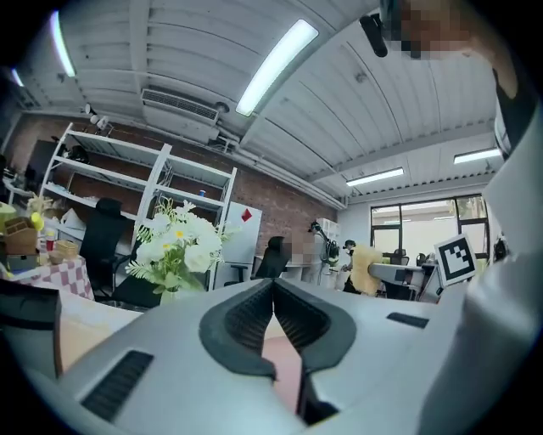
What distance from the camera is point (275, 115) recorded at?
171.4cm

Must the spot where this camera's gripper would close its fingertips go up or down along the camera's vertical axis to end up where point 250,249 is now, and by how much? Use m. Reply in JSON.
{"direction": "down", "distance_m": 0.442}

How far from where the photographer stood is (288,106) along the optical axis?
1.511 meters

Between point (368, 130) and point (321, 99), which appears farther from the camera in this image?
point (368, 130)

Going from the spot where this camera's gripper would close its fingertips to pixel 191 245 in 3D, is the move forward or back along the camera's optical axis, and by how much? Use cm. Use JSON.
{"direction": "forward", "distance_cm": 5.7}

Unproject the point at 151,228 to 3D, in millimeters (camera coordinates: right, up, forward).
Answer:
(-160, -17, 134)

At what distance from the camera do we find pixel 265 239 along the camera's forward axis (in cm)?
269.0

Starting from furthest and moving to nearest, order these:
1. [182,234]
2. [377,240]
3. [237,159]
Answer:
1. [377,240]
2. [237,159]
3. [182,234]

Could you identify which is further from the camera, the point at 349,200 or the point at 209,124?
the point at 349,200

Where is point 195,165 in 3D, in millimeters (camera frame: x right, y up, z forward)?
(-992, 659, 1479)

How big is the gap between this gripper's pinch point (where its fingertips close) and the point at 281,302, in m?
0.025

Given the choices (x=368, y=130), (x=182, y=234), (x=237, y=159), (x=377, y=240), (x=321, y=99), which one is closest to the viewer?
(x=182, y=234)

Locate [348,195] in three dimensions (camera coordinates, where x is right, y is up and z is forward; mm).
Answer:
(2565, 654, 3878)

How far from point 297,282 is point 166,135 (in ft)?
9.542

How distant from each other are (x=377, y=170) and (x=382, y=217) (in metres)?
1.662

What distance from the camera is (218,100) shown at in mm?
1426

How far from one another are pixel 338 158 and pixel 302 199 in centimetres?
141.2

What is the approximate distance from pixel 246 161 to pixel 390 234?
13.931 ft

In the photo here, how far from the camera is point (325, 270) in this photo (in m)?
2.387

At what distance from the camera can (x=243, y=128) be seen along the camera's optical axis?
202.6cm

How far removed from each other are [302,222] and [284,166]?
4.982 feet

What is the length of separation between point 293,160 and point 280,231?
1658 mm

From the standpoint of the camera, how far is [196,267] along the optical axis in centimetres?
16.3

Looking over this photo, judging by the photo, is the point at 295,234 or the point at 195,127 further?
the point at 295,234

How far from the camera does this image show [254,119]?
1.656m

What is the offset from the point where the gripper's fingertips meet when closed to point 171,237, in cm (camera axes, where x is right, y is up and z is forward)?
(-14.4, 2.3, 3.8)

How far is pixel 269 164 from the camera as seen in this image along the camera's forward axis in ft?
8.004
